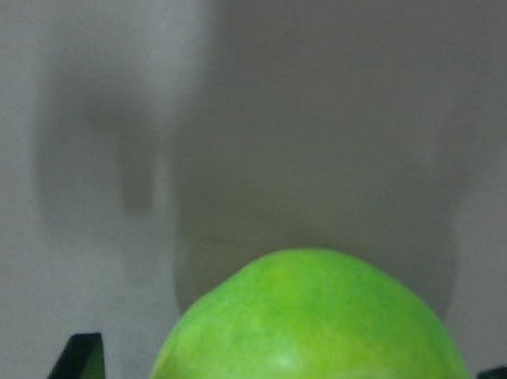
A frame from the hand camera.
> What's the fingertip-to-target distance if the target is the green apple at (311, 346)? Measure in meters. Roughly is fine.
0.02
